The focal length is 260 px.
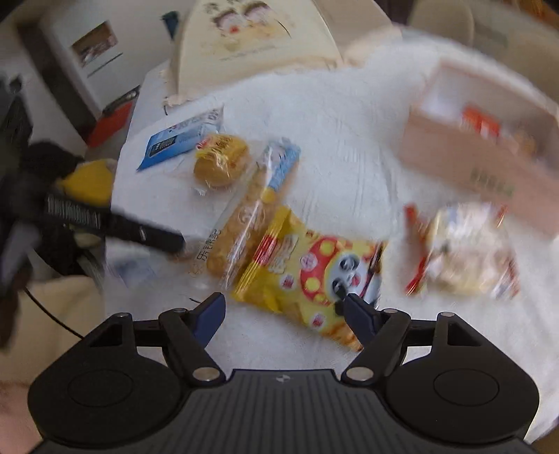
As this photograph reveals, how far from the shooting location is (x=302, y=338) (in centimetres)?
18.2

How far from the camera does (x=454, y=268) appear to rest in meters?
0.164

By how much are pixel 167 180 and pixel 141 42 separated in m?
2.992

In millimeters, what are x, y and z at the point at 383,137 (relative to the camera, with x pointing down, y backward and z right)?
(-121, -281, 121)

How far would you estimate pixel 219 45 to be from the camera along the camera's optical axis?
0.428m

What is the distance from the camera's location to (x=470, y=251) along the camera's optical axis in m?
0.165

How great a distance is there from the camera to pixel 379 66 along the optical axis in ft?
1.297

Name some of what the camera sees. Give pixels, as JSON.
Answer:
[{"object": "yellow panda chip bag", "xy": [307, 276]}]

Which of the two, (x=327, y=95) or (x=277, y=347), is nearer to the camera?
(x=277, y=347)

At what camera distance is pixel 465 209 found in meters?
0.186

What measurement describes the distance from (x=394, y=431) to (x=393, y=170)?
0.257 metres

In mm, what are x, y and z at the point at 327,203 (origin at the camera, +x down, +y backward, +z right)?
(-32, -243, 42)

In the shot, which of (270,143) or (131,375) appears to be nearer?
(131,375)

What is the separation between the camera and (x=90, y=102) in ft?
7.849

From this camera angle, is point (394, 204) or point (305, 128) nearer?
point (394, 204)

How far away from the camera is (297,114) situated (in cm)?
33.8

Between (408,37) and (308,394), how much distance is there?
0.871 m

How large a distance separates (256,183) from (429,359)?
0.204 meters
